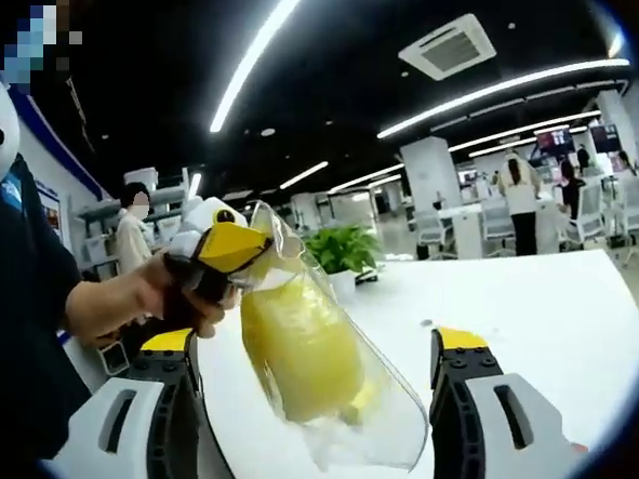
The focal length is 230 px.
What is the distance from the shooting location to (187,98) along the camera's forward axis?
6.543 ft

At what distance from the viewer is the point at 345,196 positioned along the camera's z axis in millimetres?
5606

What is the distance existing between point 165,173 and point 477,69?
5523 mm

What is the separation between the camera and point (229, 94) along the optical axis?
1916 mm

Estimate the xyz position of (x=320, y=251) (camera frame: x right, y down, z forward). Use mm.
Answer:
(4, 46, 894)

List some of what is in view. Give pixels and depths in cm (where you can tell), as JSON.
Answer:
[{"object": "potted plant", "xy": [344, 253], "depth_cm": 88.1}, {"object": "clear plastic bag", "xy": [382, 404]}]

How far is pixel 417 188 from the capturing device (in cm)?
511.6

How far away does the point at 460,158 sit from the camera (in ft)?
16.107

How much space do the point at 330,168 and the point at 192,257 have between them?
5.776m

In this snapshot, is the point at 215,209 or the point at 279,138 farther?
the point at 279,138

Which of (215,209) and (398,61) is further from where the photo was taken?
(398,61)

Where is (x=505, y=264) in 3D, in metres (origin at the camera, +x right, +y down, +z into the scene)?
(0.782, 0.111, 0.724)

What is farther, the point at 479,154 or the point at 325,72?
the point at 479,154

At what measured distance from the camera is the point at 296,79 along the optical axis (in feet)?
7.511

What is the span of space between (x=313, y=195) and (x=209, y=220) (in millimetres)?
5519

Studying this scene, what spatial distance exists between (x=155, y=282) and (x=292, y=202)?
5.423m

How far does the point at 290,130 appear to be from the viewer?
11.659 ft

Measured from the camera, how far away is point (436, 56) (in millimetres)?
1532
